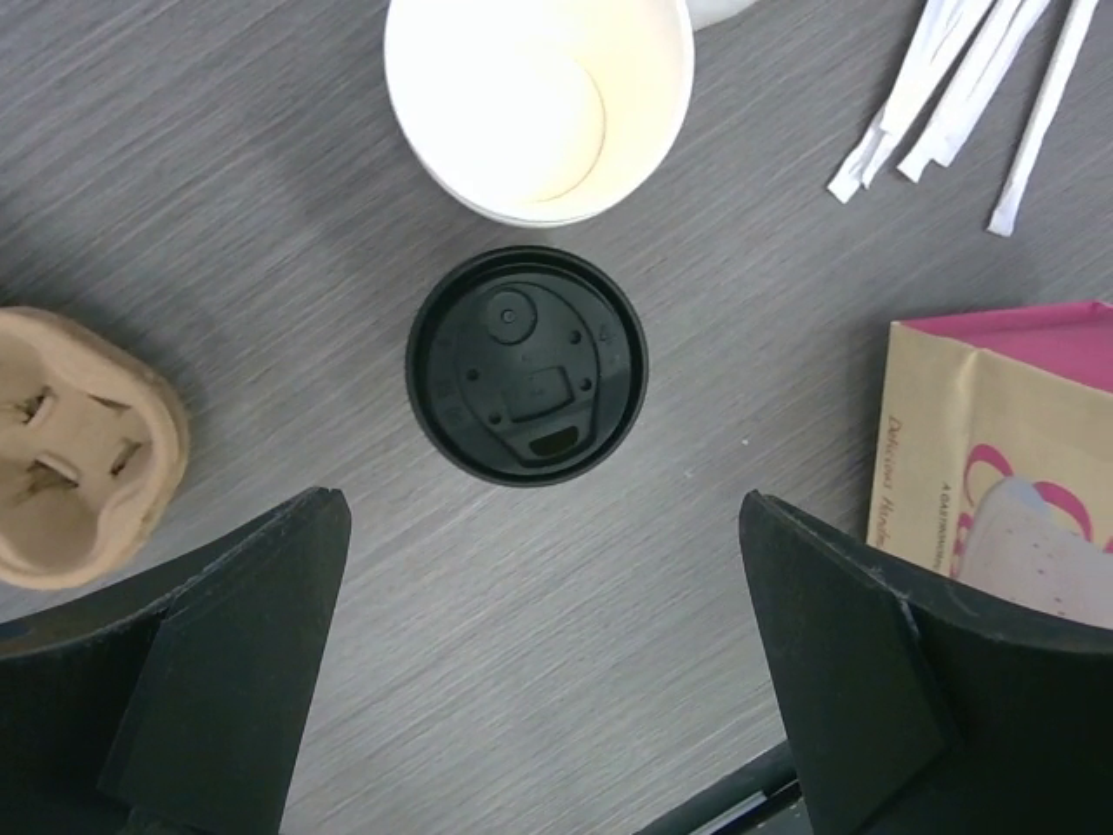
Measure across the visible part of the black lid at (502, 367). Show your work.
Actual size ≈ 8.6 cm
Endpoints: (407, 367), (646, 367)
Size in the image = 646 - 407 = 239 px
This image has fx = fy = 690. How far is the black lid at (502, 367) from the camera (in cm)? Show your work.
Distance = focal length × actual size / size in the image = 690 × 8.6 / 239 = 24.8 cm
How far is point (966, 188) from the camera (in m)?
0.344
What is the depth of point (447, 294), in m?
0.239
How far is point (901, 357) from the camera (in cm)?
32.3
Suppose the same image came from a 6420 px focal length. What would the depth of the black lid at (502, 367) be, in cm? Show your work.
Distance = focal length × actual size / size in the image = 6420 × 8.6 / 239 = 231.0 cm
